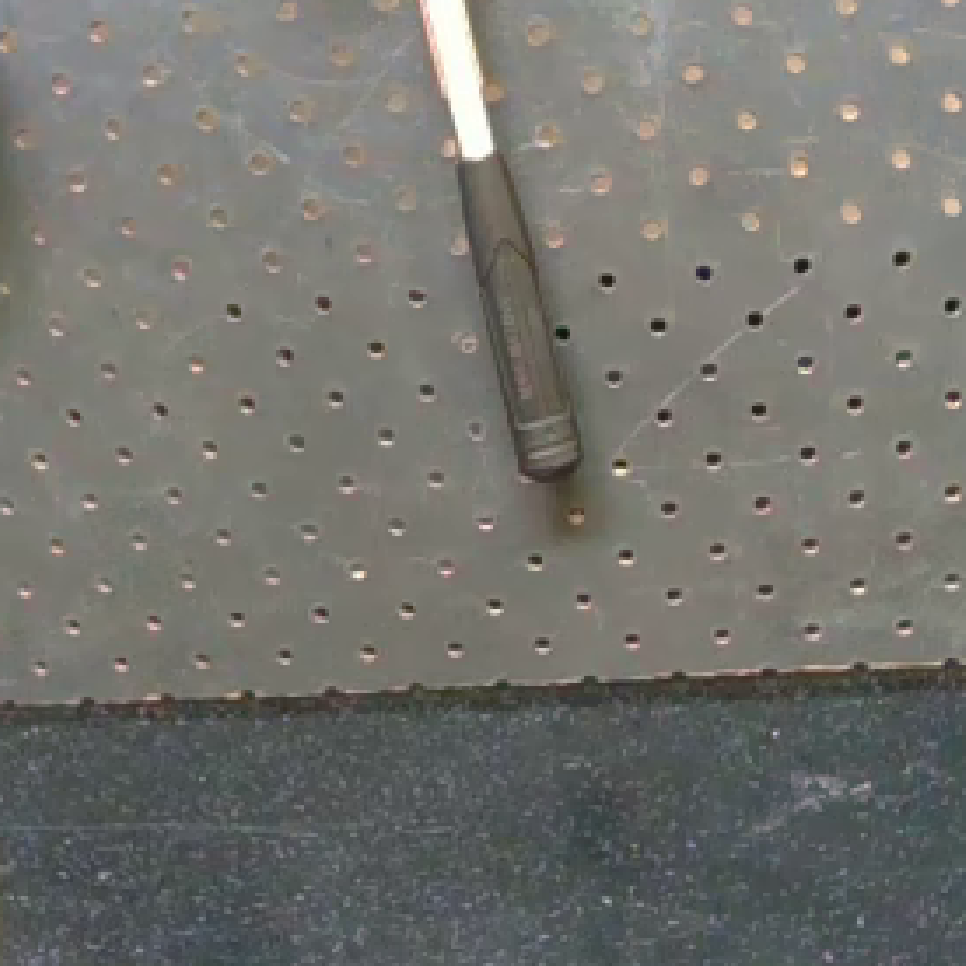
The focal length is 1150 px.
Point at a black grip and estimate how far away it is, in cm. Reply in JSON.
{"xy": [547, 442], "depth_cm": 30.8}
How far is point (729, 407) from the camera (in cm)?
31.0
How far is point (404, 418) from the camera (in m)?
0.321
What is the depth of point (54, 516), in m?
0.341
